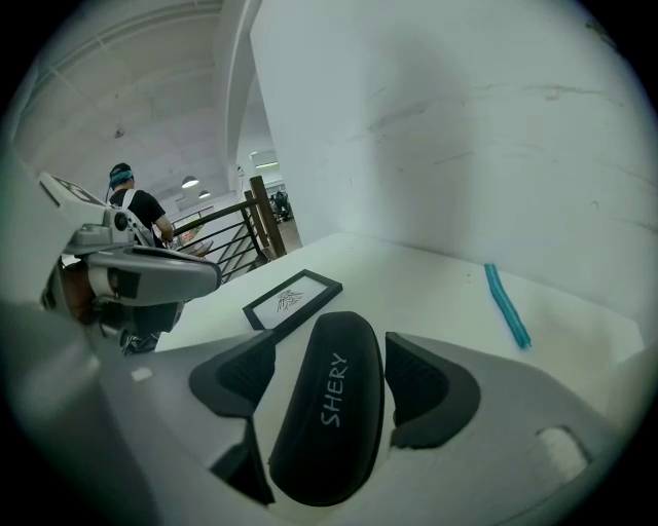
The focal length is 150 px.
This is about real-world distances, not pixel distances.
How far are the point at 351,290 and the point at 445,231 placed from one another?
0.704 ft

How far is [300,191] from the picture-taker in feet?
2.22

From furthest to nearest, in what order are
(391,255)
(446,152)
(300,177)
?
1. (300,177)
2. (391,255)
3. (446,152)

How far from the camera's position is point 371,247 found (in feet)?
1.26

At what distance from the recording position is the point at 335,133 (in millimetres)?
365

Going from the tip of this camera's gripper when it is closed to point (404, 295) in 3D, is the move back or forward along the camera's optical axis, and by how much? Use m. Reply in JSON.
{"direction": "forward", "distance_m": 0.112}

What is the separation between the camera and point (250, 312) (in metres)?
0.24

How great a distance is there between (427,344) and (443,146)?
301 millimetres

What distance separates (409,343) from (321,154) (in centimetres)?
54.9

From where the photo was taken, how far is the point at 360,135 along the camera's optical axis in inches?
12.29

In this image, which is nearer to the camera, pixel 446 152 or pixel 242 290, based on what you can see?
pixel 446 152

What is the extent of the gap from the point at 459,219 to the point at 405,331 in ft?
0.72

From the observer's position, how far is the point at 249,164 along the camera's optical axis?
11.993 feet

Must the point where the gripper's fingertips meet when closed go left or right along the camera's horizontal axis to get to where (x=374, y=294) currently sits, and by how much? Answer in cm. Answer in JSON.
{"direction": "right", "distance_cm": 7.9}

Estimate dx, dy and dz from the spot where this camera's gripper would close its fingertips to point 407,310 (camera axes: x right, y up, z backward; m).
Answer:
(0.113, -0.017, -0.086)

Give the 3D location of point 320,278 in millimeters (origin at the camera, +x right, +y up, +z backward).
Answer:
(-17, -38, -292)

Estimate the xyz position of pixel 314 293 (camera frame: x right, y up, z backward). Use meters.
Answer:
(-0.026, -0.059, -0.263)

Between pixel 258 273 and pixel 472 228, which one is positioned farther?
pixel 258 273

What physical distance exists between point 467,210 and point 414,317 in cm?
20.5

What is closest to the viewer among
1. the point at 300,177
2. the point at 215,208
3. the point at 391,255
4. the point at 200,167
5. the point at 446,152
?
the point at 446,152

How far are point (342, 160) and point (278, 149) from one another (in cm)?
50.7

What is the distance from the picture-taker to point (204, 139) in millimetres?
2862

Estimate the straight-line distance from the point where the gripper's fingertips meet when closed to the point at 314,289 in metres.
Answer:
0.17

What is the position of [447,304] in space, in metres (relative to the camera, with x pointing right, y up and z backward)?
(0.161, -0.062, -0.178)

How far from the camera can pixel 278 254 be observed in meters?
2.09

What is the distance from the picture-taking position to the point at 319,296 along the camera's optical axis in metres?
0.24

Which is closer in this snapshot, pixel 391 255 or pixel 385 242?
pixel 391 255
